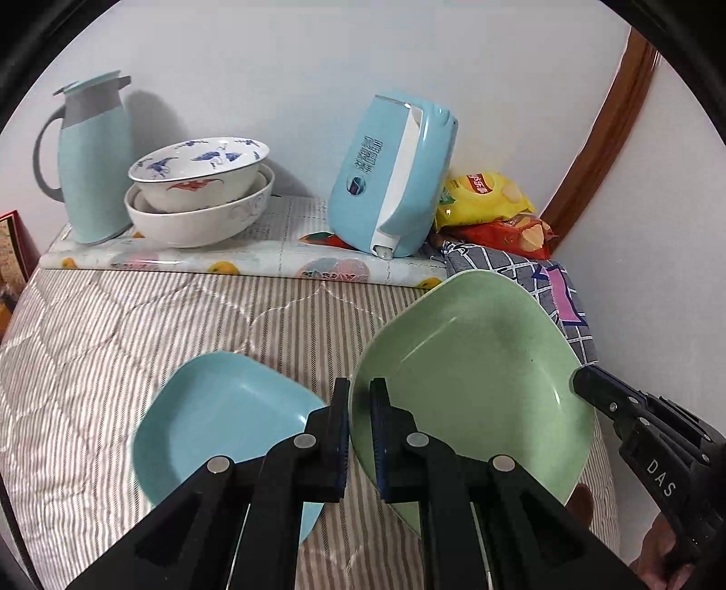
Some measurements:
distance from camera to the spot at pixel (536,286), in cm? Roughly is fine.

34 centimeters or so.

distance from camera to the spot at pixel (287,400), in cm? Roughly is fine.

21 centimeters or so.

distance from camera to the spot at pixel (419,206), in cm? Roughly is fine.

24 centimeters or so.

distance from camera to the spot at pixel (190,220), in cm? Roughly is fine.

22 centimeters or so.

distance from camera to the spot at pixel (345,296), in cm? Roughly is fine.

31 centimeters or so.

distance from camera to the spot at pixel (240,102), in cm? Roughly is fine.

28 centimeters or so.

